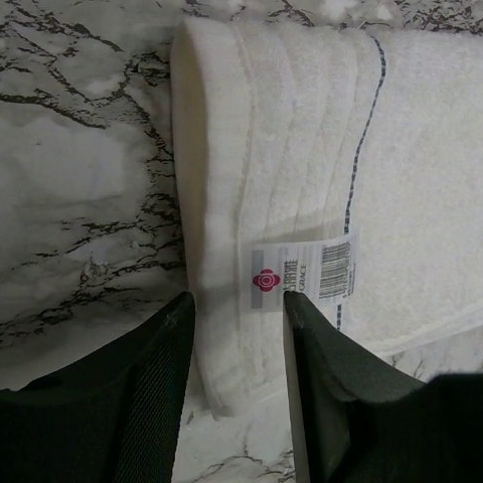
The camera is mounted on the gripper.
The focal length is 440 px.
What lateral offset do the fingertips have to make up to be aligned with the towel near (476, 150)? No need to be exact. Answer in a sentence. The off-center distance of the towel from the gripper centerline is 11 centimetres right.
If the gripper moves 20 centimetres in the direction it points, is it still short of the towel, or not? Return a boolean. False
